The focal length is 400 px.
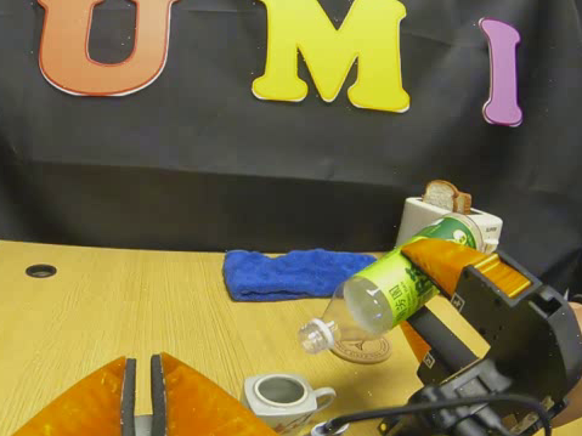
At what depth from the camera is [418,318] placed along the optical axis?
29.1 cm

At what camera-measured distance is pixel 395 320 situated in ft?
0.889

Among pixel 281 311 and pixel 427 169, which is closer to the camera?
pixel 281 311

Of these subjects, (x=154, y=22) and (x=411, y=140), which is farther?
(x=411, y=140)

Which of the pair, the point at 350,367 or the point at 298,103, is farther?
the point at 298,103

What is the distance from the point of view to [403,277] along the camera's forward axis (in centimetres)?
27.9

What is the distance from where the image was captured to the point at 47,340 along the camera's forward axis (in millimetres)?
344

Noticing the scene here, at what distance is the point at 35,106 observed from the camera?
589 millimetres

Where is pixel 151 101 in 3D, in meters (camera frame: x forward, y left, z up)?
(0.653, 0.250, 0.250)

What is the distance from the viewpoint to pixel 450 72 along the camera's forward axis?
78.3 cm

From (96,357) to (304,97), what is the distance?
2.035 ft

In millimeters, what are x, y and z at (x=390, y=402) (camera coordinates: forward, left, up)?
(363, -126, -216)

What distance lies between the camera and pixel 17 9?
539 mm

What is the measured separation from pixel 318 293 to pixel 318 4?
0.628m

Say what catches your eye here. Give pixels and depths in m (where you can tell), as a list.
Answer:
- bottle (380,298)
- counter (43,340): 0.342 m
- teapot (283,395): 0.282 m

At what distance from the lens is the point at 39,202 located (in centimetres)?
63.1

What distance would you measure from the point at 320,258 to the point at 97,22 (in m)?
0.674

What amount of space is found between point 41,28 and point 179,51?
300 millimetres
